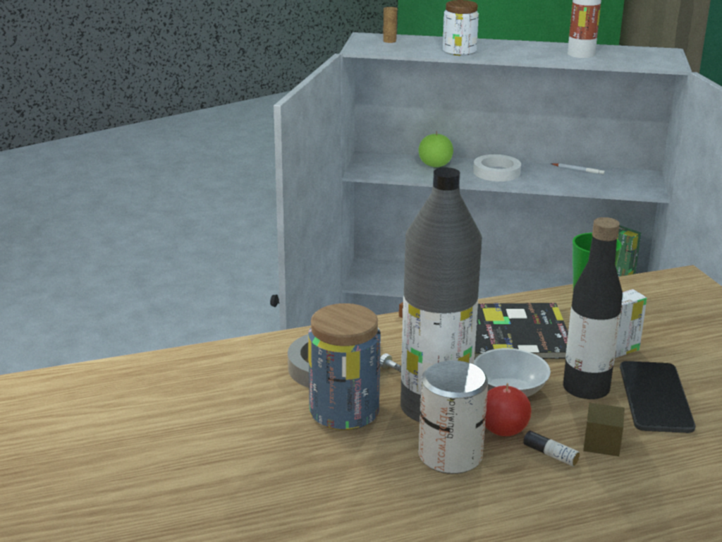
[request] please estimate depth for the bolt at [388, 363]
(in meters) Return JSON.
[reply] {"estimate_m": 1.42}
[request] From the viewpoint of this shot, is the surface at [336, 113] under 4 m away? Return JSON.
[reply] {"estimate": true}
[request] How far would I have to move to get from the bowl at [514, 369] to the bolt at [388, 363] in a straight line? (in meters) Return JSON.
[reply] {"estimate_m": 0.16}
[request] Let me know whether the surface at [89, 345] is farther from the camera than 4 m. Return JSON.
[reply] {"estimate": false}
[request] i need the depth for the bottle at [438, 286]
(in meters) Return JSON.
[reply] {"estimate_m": 1.23}
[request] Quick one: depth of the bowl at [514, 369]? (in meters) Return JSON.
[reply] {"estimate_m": 1.41}
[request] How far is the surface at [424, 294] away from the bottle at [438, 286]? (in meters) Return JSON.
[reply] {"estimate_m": 0.02}
